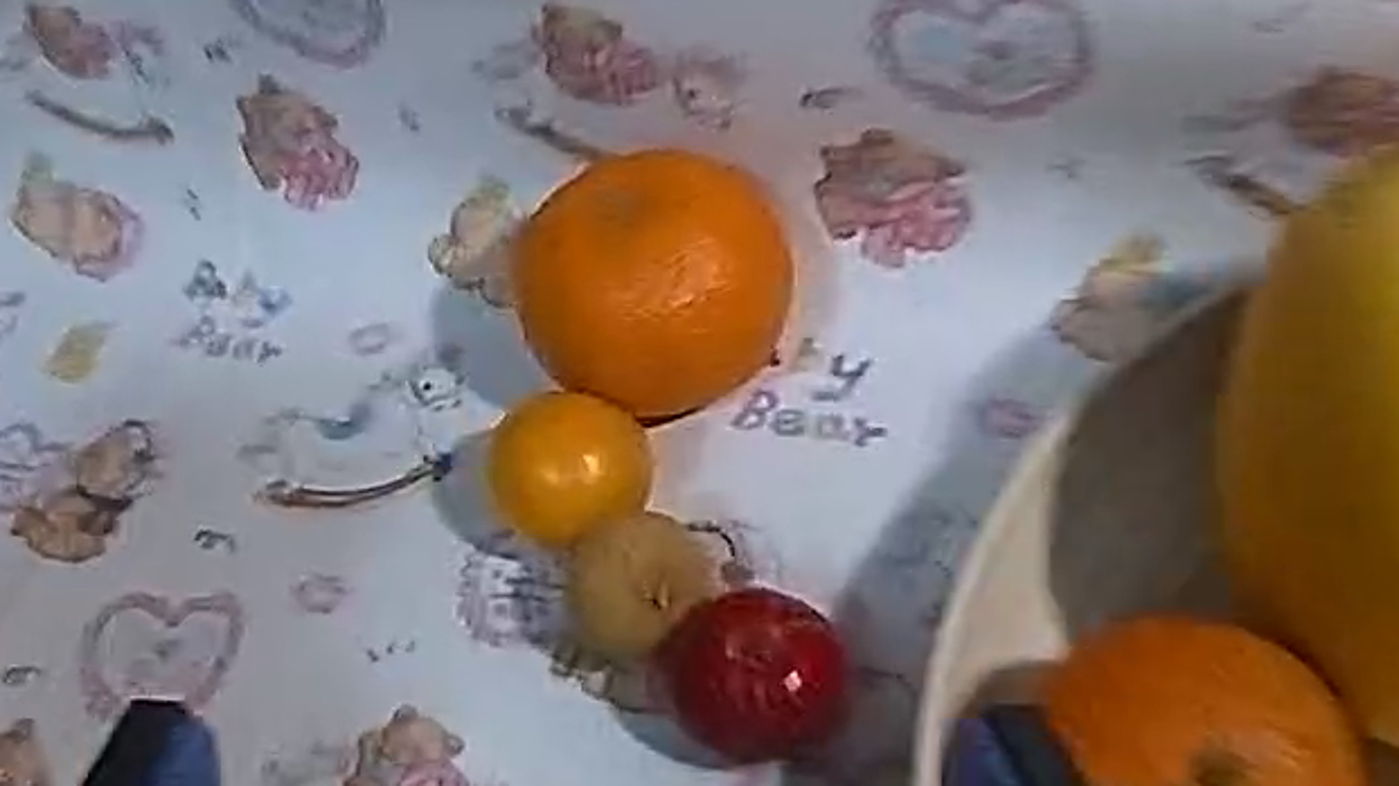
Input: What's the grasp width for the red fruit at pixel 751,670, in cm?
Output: 2.7 centimetres
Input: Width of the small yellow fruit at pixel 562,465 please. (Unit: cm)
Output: 2.8 centimetres
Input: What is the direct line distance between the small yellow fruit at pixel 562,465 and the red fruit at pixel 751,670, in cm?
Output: 5.0 centimetres
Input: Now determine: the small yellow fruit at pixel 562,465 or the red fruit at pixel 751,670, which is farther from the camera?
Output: The small yellow fruit
